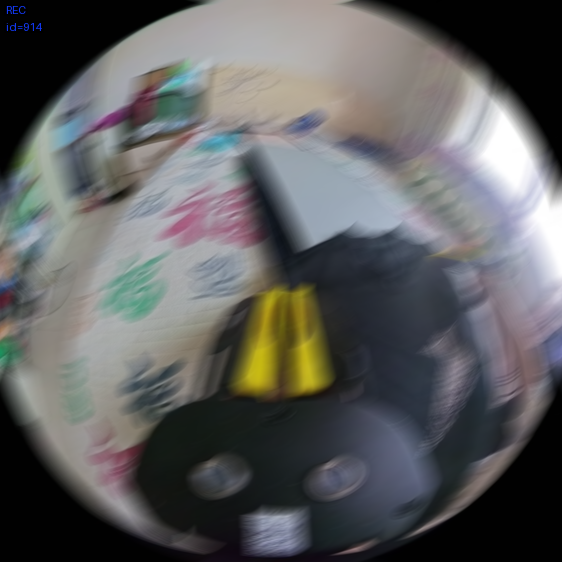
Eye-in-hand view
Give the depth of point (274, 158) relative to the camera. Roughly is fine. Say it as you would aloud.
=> fifty-nine centimetres
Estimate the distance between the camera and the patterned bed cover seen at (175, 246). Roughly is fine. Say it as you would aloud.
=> twenty-seven centimetres
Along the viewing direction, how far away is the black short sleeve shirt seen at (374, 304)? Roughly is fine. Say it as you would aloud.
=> twenty-five centimetres
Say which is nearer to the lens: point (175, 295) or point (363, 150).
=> point (175, 295)
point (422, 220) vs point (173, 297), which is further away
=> point (422, 220)
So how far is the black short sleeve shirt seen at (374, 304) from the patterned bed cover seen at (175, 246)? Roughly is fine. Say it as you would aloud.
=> thirty-eight centimetres
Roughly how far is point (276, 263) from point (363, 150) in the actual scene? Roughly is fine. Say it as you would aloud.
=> two hundred sixteen centimetres
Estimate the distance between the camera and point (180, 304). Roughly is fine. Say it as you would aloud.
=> twenty-two centimetres
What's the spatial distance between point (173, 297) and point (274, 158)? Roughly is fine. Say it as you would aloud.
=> seventy centimetres
